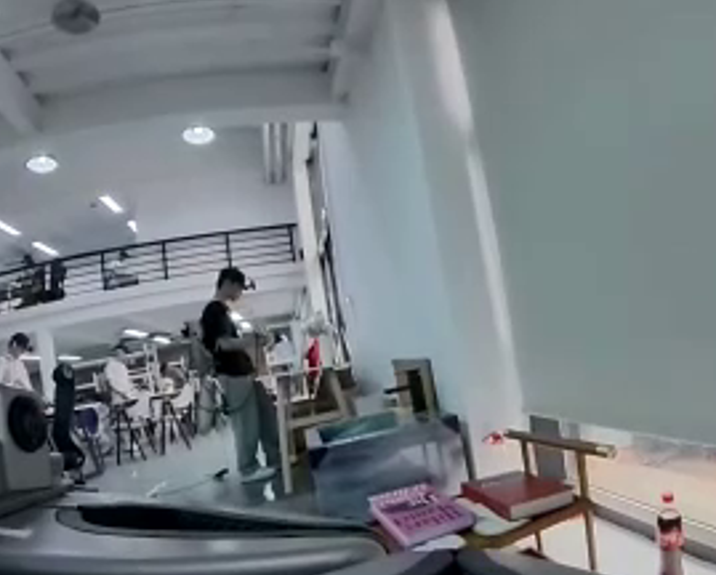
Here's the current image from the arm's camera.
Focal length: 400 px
Input: Can you tell how much farther the camera is from pixel <507, 427> than from pixel <626, 376>? Reply in plain English.
Output: Along the optical axis, pixel <507, 427> is offset behind pixel <626, 376> by 0.5 m.
Input: Can you tell how much farther the camera is from pixel <110, 267> than from pixel <387, 485>? Reply in plain English.
Output: Along the optical axis, pixel <110, 267> is offset behind pixel <387, 485> by 3.2 m.
Input: Can you tell how much farther the camera is from pixel <318, 30> than from pixel <528, 17>? Reply in plain English.
Output: Along the optical axis, pixel <318, 30> is offset behind pixel <528, 17> by 1.3 m.
Input: camera to pixel <523, 22> distance pls
Reply in plain English.
Output: In this image, the depth of pixel <523, 22> is roughly 1.1 m.
Input: What's the 3D distance pixel <626, 376> to pixel <387, 485>? Reply in plain English.
Output: From pixel <626, 376> to pixel <387, 485> it is 0.8 m.
